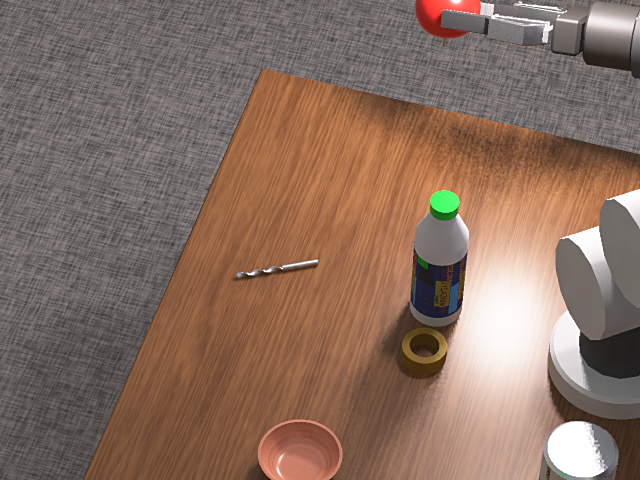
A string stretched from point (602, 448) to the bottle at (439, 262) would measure 0.28m.
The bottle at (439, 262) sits 2.55m from the camera.
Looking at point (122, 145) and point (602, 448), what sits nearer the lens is point (602, 448).
